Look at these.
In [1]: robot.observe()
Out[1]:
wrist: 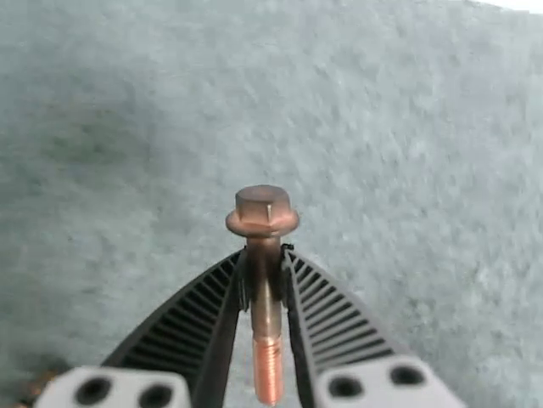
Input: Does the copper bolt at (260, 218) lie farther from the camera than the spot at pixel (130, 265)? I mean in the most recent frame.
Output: no
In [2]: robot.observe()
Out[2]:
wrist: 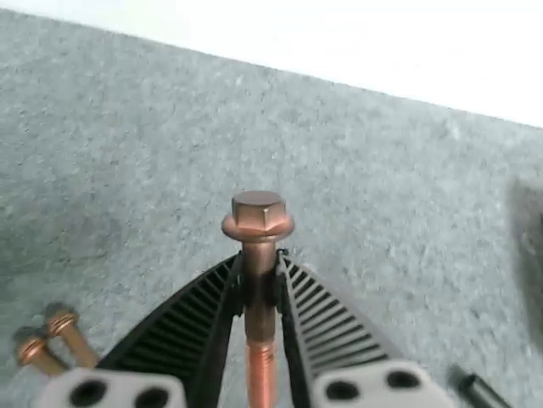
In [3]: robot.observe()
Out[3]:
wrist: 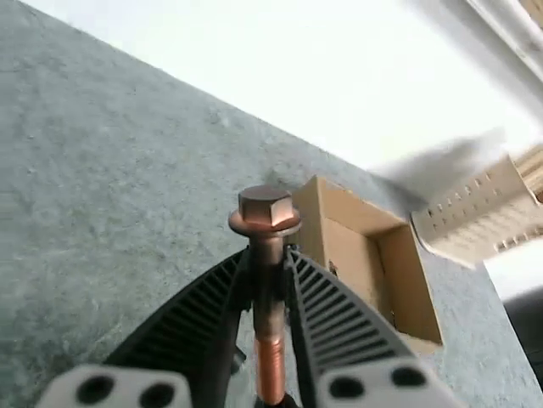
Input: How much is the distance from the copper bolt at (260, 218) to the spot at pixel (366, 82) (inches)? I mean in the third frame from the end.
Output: 6.7
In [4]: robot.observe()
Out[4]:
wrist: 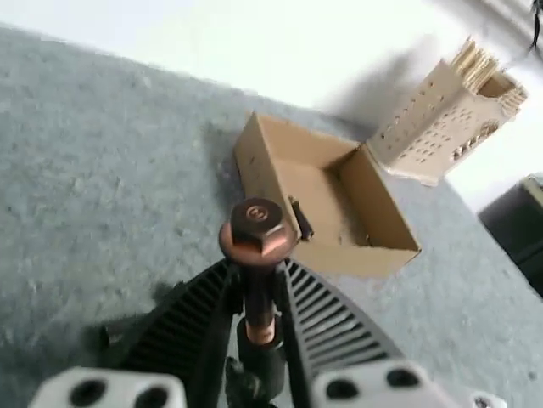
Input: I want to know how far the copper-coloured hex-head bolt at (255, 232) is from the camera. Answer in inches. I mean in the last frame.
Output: 4.3
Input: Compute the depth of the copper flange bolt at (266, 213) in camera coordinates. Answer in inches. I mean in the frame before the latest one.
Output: 4.6
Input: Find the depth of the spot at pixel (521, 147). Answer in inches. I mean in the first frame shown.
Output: 9.9
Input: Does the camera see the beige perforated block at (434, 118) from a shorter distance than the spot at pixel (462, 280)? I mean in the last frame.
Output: no
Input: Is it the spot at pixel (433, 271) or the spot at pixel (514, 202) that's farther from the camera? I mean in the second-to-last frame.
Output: spot at pixel (433, 271)
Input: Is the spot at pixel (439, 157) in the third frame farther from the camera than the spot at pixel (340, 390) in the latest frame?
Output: yes
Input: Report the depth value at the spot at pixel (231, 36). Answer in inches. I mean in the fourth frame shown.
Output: 17.7
